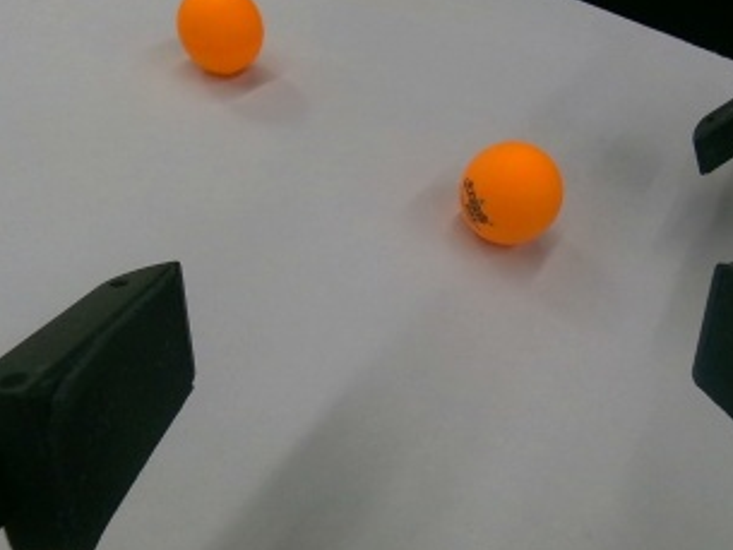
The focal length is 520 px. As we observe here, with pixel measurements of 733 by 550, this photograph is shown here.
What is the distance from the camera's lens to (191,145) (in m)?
0.227

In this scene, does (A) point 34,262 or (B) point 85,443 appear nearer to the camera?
(B) point 85,443

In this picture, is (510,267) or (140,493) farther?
(510,267)

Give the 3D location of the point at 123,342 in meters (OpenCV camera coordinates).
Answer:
(-0.034, 0.009, 0.075)

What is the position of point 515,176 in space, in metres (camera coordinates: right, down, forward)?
(0.055, -0.036, 0.188)

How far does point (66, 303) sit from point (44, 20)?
18.8 centimetres

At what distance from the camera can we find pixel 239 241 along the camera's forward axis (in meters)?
0.196

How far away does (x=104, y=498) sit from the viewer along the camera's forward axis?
71 mm

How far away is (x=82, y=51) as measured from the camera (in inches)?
10.26

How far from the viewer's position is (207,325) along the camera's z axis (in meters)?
0.172

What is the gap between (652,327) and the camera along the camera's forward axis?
0.197 metres

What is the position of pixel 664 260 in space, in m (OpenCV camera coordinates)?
(0.131, -0.006, 0.223)

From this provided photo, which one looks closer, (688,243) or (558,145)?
(688,243)

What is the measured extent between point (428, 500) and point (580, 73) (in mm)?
283

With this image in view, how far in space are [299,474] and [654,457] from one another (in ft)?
0.368

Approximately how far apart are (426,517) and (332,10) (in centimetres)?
29.8

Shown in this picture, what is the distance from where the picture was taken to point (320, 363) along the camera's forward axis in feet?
0.553

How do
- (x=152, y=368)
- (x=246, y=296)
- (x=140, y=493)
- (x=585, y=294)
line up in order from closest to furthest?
(x=152, y=368)
(x=140, y=493)
(x=246, y=296)
(x=585, y=294)

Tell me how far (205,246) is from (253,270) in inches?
0.82

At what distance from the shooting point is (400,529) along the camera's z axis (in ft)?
0.459

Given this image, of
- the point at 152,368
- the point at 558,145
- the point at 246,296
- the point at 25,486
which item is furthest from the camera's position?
the point at 558,145

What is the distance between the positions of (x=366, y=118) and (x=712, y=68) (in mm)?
265

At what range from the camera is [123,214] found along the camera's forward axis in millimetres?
197
